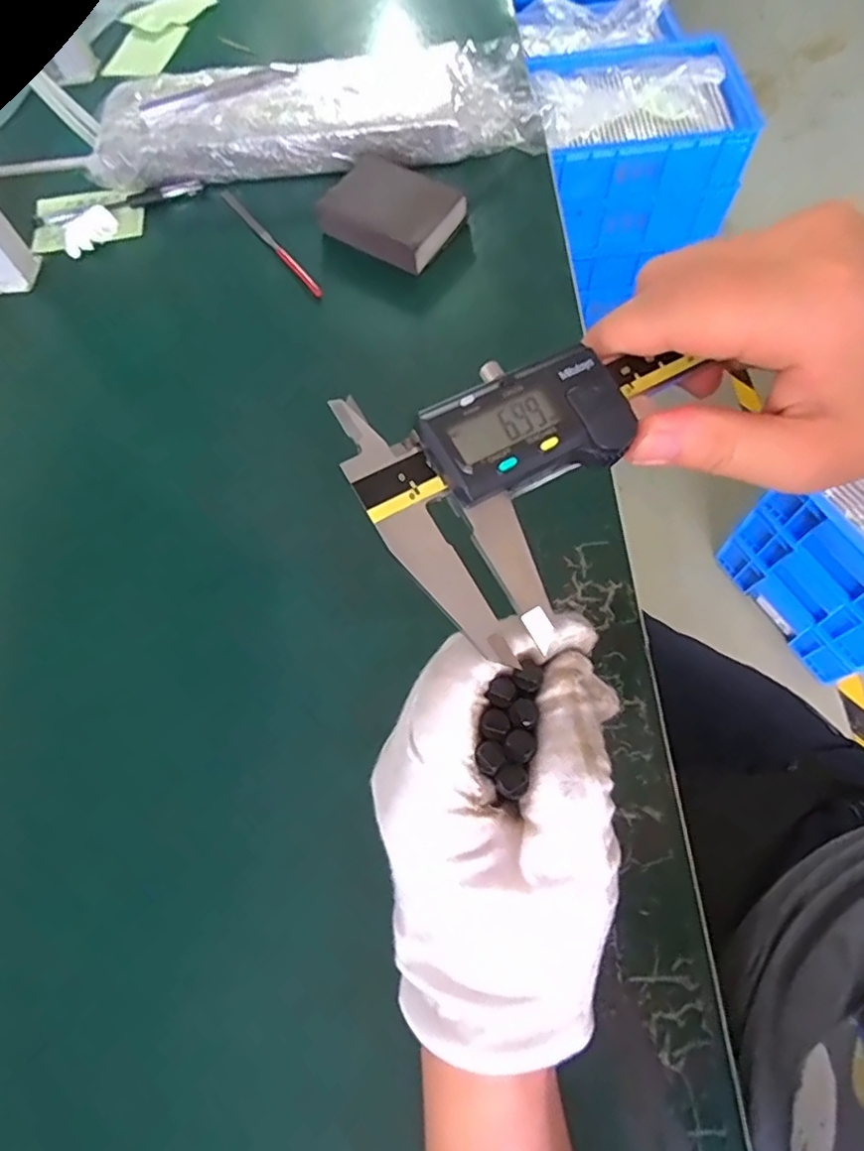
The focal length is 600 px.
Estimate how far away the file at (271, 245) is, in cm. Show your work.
Opposite edges: (222, 190), (322, 297)
Physical size ≈ 11.9 cm
Apparent size = √((322 - 222)² + (297 - 190)²) = 146 px
Depth = focal length × physical size / apparent size = 600 × 11.9 / 146 = 48.9 cm
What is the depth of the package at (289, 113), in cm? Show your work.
Opposite edges: (93, 147), (534, 98)
Physical size ≈ 37.1 cm
Apparent size = √((534 - 93)² + (147 - 98)²) = 444 px
Depth = focal length × physical size / apparent size = 600 × 37.1 / 444 = 50.1 cm
